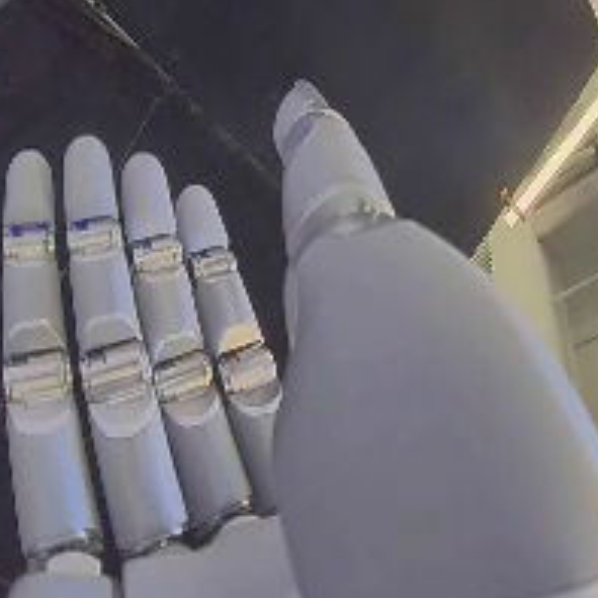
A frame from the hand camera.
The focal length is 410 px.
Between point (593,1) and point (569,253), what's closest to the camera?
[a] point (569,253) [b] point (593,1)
[b]
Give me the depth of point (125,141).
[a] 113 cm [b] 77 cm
[b]
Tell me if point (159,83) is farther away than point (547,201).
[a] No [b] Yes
[a]
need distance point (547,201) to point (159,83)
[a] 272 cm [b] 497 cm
[a]
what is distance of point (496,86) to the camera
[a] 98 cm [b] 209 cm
[a]
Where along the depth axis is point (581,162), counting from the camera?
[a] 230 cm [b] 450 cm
[a]
